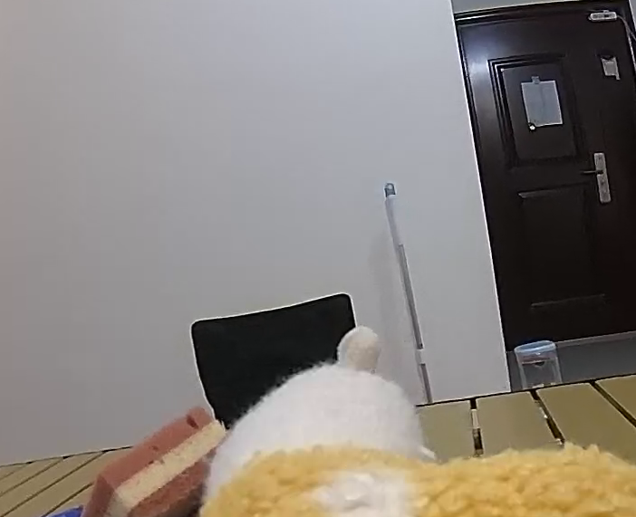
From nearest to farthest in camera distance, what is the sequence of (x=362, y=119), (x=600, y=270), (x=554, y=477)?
(x=554, y=477) → (x=362, y=119) → (x=600, y=270)

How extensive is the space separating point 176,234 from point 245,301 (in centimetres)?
29.9

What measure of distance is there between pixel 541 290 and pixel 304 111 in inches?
101.93

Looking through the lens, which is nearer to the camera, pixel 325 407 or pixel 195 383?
pixel 325 407

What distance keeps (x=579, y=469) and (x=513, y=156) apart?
419.1 centimetres

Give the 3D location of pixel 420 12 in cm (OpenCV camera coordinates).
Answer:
(26.8, -72.6, 186.0)

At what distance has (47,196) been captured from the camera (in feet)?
6.870

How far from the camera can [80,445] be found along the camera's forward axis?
2064 mm

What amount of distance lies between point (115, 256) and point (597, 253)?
3.019 metres

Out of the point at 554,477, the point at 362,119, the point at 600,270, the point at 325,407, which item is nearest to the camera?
the point at 554,477

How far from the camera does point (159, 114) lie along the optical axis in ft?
6.611

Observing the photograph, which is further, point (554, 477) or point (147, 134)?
point (147, 134)

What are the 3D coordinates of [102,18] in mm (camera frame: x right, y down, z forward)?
(-726, -813, 2065)

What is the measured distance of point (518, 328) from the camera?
402.4 centimetres

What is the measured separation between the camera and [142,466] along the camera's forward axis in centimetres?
27.8

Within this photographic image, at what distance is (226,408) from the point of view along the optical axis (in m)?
1.442

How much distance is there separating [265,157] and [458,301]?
690mm

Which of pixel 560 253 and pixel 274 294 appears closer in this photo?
pixel 274 294

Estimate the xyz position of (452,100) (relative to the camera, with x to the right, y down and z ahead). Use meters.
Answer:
(0.360, -0.451, 1.839)

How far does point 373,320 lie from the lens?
73.89 inches

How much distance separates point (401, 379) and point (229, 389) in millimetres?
600

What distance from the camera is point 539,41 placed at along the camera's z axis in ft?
13.284

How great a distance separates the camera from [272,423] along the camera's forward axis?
0.479 feet
